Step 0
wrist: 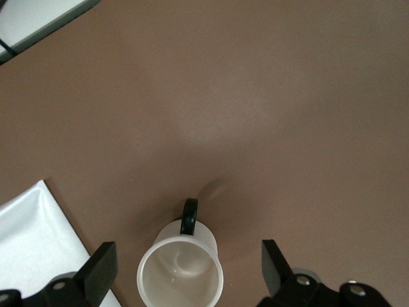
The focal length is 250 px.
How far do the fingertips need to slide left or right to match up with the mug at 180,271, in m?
Left 0.024 metres

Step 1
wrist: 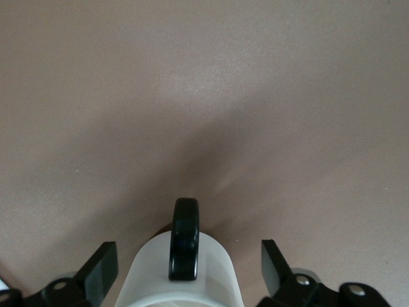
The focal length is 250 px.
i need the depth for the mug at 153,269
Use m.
Approximately 0.158 metres

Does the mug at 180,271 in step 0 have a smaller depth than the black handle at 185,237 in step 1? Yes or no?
No

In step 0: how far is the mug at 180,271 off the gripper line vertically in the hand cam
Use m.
Down 0.134 metres

